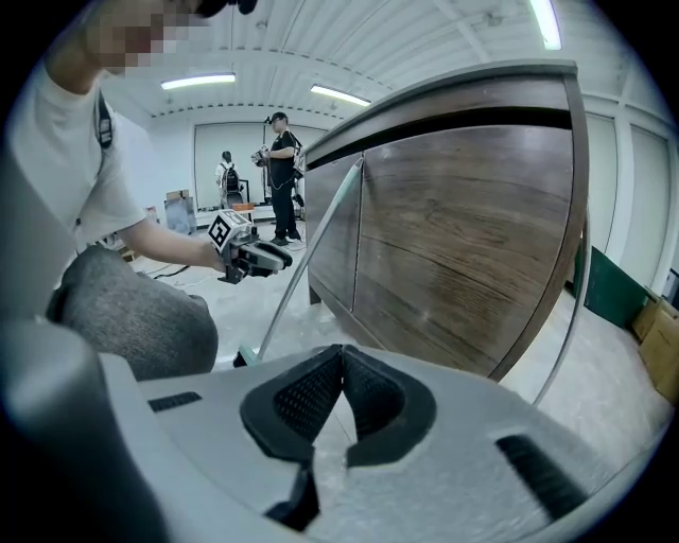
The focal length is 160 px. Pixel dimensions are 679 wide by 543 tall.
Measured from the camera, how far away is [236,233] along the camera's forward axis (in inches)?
11.57

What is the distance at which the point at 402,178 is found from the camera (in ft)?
0.907

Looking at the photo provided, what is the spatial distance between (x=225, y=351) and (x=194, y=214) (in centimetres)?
423.8

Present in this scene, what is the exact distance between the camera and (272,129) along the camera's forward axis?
131.90 inches

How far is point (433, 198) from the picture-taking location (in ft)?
0.770

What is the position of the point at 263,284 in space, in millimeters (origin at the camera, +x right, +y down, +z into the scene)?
(-540, 128, 1077)

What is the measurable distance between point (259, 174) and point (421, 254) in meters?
4.800

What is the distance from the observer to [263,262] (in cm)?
30.0

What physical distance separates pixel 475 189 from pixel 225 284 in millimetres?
1362

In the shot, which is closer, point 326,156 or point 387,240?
point 387,240

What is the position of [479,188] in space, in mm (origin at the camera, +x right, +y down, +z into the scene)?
(196, -111, 169)

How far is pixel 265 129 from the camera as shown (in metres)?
3.284

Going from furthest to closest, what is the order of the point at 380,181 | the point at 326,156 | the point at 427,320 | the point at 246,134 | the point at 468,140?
the point at 246,134 → the point at 326,156 → the point at 380,181 → the point at 427,320 → the point at 468,140

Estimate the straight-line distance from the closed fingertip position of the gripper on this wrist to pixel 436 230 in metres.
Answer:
0.246

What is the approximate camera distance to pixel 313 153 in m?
0.550

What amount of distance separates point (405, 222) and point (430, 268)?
0.330 ft

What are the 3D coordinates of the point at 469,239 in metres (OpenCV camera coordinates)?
(0.193, -0.041, 0.199)

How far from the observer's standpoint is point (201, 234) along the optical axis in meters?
2.601

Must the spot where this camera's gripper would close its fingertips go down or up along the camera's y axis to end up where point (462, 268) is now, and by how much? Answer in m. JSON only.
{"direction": "up", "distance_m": 0.050}

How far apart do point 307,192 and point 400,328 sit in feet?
2.083

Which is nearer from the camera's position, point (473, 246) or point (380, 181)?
point (473, 246)

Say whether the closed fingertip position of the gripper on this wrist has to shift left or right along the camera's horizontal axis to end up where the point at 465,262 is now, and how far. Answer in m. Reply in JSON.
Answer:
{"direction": "right", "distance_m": 0.201}

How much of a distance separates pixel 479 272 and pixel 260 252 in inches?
14.92

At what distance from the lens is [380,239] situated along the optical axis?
361 millimetres

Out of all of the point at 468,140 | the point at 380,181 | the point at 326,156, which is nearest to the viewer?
the point at 468,140

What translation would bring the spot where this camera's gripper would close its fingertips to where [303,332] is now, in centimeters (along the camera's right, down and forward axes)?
(-15.7, 25.1, 59.5)

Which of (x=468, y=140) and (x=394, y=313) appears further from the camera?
(x=394, y=313)
